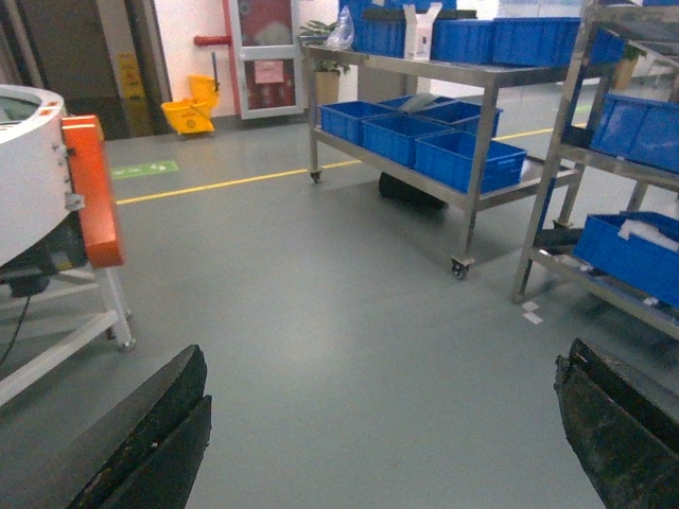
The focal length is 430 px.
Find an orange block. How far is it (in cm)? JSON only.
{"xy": [83, 137], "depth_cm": 115.5}
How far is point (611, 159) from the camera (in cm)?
133.0
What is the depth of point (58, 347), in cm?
128.9
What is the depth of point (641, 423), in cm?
7.7
